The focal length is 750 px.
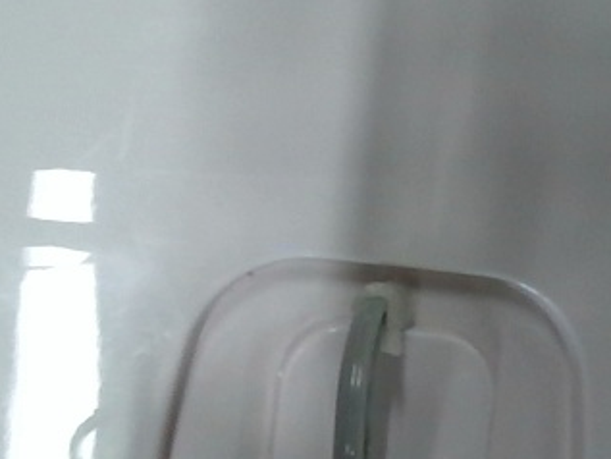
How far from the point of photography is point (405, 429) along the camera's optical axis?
19.0cm

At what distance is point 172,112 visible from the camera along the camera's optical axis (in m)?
0.186

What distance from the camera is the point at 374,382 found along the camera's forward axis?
18.2 cm

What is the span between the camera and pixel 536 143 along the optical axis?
18.9 cm

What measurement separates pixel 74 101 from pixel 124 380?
0.067 metres

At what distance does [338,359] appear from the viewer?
0.606 ft

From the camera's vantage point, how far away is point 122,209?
0.613ft

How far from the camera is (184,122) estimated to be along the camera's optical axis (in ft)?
0.613

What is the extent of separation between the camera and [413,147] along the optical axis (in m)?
0.187

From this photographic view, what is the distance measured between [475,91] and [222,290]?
0.081 meters

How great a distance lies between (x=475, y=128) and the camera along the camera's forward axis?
0.188 metres

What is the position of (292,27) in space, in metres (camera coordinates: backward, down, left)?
(-0.186, -0.049, 0.003)

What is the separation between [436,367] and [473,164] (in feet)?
0.174

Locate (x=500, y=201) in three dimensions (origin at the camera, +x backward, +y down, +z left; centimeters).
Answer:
(-18.9, -0.7, -5.0)

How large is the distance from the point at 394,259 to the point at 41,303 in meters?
0.085

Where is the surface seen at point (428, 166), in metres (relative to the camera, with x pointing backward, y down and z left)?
(-0.187, -0.016, -0.031)

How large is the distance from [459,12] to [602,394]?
0.107 m
